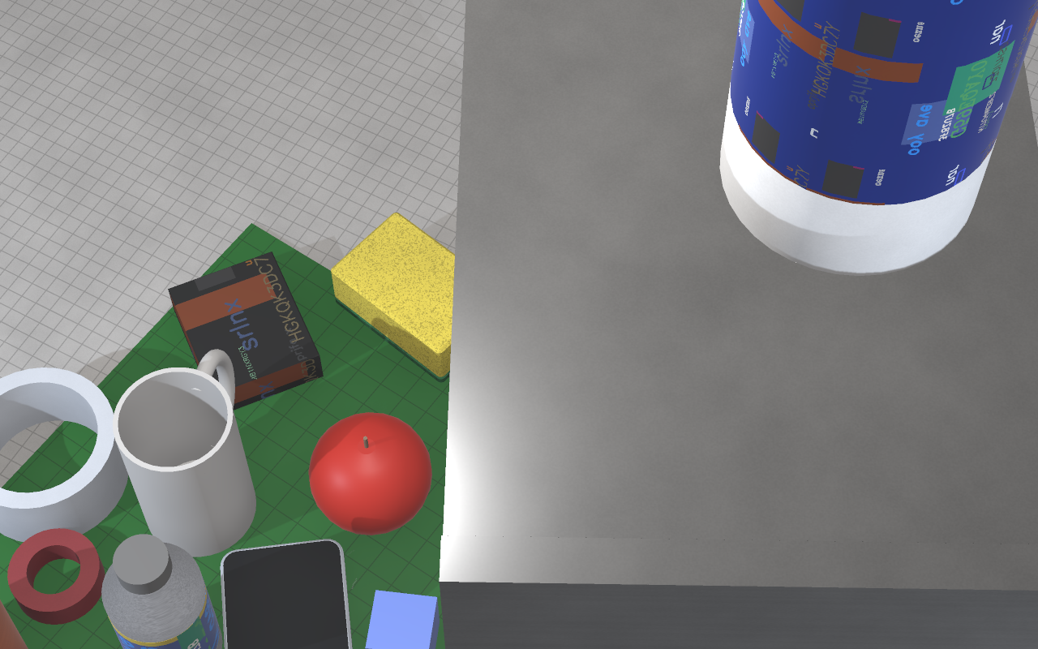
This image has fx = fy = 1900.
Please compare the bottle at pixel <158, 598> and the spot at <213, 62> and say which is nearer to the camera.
The bottle at pixel <158, 598>.

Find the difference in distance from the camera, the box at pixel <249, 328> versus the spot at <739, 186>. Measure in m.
0.58 metres.

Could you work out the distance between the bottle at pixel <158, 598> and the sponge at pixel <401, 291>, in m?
0.28 metres.

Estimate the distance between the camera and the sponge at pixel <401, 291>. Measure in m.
1.21 metres.

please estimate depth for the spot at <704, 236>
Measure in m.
0.64 metres.

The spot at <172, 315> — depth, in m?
1.25 metres.

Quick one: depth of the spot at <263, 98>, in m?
1.35 metres.

